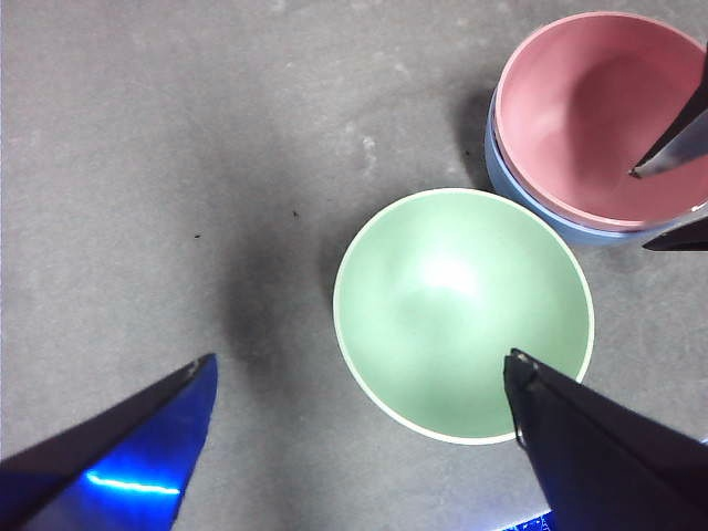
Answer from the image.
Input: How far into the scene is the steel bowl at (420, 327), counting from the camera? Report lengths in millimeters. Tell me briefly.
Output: I can't see the steel bowl here.
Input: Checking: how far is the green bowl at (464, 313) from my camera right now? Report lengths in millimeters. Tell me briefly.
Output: In this image, the depth of the green bowl at (464, 313) is roughly 361 mm.
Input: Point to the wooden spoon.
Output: I can't spot any wooden spoon.
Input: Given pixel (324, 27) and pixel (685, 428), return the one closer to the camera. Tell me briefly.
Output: For pixel (324, 27) versus pixel (685, 428), closer to the camera is pixel (685, 428).
